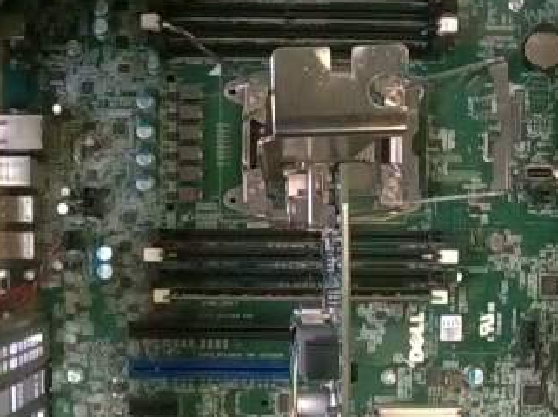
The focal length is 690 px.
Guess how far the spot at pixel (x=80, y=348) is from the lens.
349 millimeters
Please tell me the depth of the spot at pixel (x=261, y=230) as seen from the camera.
352 millimeters
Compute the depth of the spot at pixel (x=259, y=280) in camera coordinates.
350 millimeters
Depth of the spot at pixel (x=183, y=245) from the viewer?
348 millimeters
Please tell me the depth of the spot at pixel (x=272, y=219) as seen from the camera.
353 millimeters
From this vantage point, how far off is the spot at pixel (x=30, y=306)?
340 millimeters
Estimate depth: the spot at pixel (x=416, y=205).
355 millimeters
